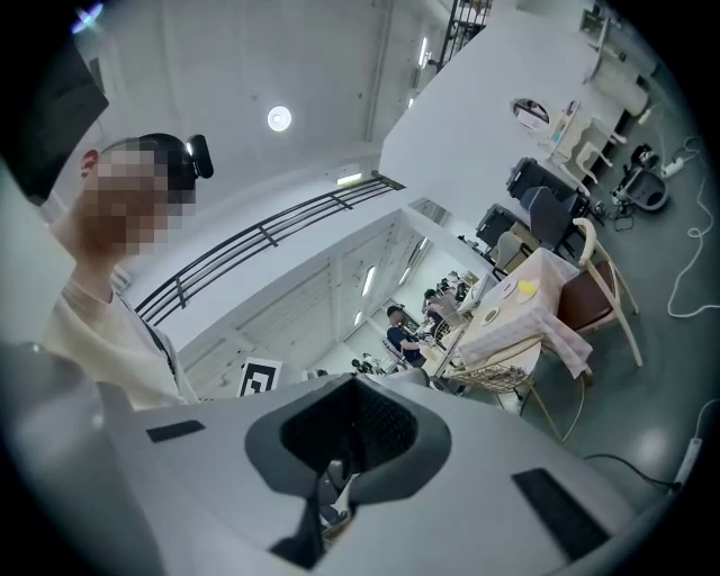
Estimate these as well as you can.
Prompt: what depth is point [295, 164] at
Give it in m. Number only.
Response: 3.36

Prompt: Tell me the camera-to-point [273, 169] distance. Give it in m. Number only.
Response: 3.08

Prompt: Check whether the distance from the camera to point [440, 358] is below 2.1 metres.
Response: yep

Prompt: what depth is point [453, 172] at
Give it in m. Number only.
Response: 2.47

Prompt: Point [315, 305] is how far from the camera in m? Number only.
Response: 3.49

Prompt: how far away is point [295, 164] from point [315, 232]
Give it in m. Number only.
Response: 2.50

